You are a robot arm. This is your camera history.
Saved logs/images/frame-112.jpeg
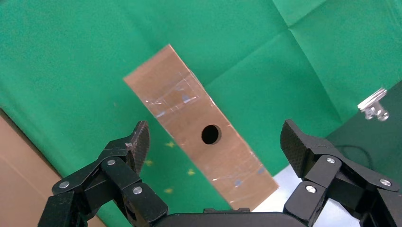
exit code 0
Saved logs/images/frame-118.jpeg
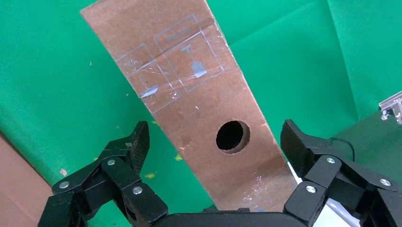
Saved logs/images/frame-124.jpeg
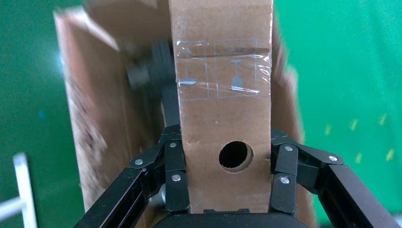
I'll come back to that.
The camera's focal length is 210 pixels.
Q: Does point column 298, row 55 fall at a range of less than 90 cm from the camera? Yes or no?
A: Yes.
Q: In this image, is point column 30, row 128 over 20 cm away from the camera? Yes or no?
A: Yes.
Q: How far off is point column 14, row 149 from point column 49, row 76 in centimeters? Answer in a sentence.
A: The distance from point column 49, row 76 to point column 14, row 149 is 16.0 cm.
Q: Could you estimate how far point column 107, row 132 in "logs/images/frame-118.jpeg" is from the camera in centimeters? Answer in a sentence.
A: Point column 107, row 132 in "logs/images/frame-118.jpeg" is at a depth of 32.9 cm.
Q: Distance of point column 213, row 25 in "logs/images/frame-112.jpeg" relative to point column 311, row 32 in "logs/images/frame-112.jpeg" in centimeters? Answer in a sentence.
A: Point column 311, row 32 in "logs/images/frame-112.jpeg" and point column 213, row 25 in "logs/images/frame-112.jpeg" are 22.4 cm apart.
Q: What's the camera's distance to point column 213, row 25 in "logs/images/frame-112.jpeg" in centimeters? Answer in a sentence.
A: The z-distance from the camera to point column 213, row 25 in "logs/images/frame-112.jpeg" is 40.5 cm.
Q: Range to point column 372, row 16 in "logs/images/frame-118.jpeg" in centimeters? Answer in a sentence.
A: Relative to the camera, point column 372, row 16 in "logs/images/frame-118.jpeg" sits at a depth of 37.3 cm.
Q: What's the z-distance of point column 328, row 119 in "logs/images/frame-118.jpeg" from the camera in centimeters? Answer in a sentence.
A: In camera coordinates, point column 328, row 119 in "logs/images/frame-118.jpeg" has a depth of 42.7 cm.
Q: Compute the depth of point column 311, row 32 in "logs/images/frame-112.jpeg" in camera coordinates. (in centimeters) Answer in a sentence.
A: The scene depth at point column 311, row 32 in "logs/images/frame-112.jpeg" is 45.0 cm.
